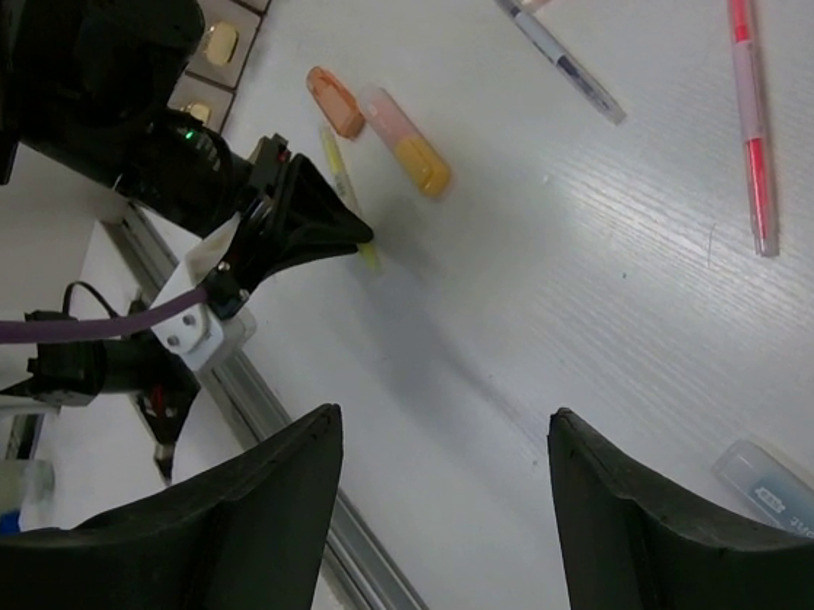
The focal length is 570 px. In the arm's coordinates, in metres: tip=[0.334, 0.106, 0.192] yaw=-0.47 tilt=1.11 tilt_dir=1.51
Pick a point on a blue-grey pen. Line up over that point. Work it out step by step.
Blue-grey pen: at (545, 42)
Going straight down, the gripper lands at: (676, 409)
Gap right in the image ≈ -0.066 m
Gap up in the image ≈ 0.216 m
Image right, in the arm's axes = (cos(yaw), sin(yaw)) = (cos(-0.47), sin(-0.47)) = (0.892, -0.453)
Image up, in the arm's axes = (-sin(yaw), cos(yaw)) = (0.453, 0.892)
Move = gap right * image right + gap up * image up = -0.066 * (0.892, -0.453) + 0.216 * (0.453, 0.892) = (0.039, 0.223) m
Target = tip + move = (0.334, 0.106) + (0.039, 0.223) = (0.373, 0.329) m
Distance to move = sqrt(0.039^2 + 0.223^2) = 0.226 m
Already lined up (within 0.02 m)? 0.226 >= 0.02, so no
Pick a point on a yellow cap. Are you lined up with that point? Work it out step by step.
Yellow cap: at (415, 153)
Going straight down, the gripper lands at: (676, 409)
Gap right in the image ≈ -0.165 m
Gap up in the image ≈ 0.171 m
Image right, in the arm's axes = (cos(yaw), sin(yaw)) = (cos(-0.47), sin(-0.47)) = (0.892, -0.453)
Image up, in the arm's axes = (-sin(yaw), cos(yaw)) = (0.453, 0.892)
Move = gap right * image right + gap up * image up = -0.165 * (0.892, -0.453) + 0.171 * (0.453, 0.892) = (-0.070, 0.227) m
Target = tip + move = (0.334, 0.106) + (-0.070, 0.227) = (0.264, 0.333) m
Distance to move = sqrt((-0.070)^2 + 0.227^2) = 0.238 m
Lined up (within 0.02 m)? 0.238 >= 0.02, so no
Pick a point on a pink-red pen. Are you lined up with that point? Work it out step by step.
Pink-red pen: at (762, 189)
Going straight down, the gripper lands at: (676, 409)
Gap right in the image ≈ 0.046 m
Gap up in the image ≈ 0.100 m
Image right, in the arm's axes = (cos(yaw), sin(yaw)) = (cos(-0.47), sin(-0.47)) = (0.892, -0.453)
Image up, in the arm's axes = (-sin(yaw), cos(yaw)) = (0.453, 0.892)
Move = gap right * image right + gap up * image up = 0.046 * (0.892, -0.453) + 0.100 * (0.453, 0.892) = (0.086, 0.068) m
Target = tip + move = (0.334, 0.106) + (0.086, 0.068) = (0.420, 0.174) m
Distance to move = sqrt(0.086^2 + 0.068^2) = 0.110 m
Lined up (within 0.02 m)? 0.110 >= 0.02, so no
